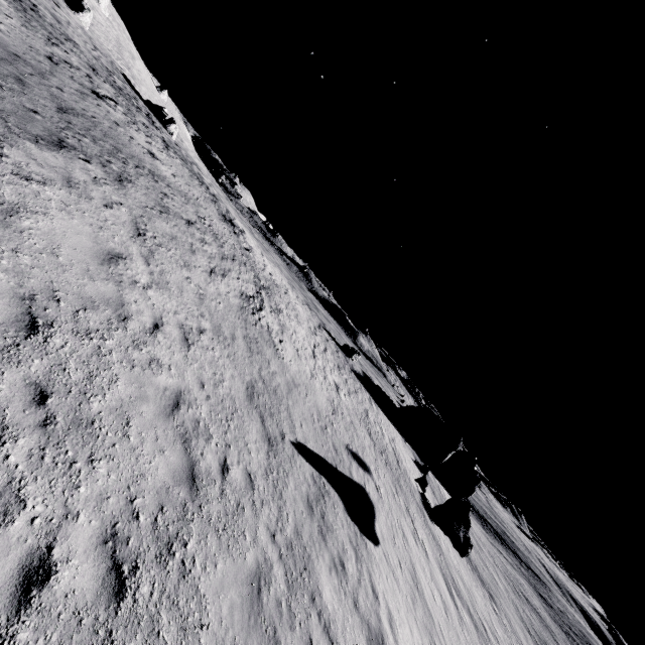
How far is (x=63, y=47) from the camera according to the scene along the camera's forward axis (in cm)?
1514

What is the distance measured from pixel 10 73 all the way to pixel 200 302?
8.32 meters

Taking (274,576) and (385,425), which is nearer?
(274,576)

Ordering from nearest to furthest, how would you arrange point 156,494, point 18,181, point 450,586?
point 156,494 < point 18,181 < point 450,586

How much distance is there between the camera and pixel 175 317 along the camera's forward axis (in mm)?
9562

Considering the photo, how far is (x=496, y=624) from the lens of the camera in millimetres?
28328

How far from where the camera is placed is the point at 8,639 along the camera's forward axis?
322 centimetres

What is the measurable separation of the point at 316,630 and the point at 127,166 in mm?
15964

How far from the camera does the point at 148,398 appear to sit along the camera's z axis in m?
6.72

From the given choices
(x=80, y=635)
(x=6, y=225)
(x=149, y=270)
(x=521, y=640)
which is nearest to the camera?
(x=80, y=635)

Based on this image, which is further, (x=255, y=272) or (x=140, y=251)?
(x=255, y=272)

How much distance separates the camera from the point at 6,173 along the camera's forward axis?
6.83 m

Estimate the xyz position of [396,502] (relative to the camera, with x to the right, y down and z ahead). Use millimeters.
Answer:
(4723, 11470, 20562)

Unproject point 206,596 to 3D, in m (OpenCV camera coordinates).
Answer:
(-1.92, 4.52, 5.32)

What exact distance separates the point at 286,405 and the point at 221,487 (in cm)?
636

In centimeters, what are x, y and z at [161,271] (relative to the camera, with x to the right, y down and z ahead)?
(-516, -163, 1035)

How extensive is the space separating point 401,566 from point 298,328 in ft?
48.8

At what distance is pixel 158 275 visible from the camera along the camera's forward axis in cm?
1004

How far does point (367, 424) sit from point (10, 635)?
2423 cm

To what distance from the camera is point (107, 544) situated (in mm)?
4484

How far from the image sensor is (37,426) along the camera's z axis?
4.55 m

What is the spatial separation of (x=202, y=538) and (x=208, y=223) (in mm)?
16030

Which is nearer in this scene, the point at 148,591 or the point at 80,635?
the point at 80,635
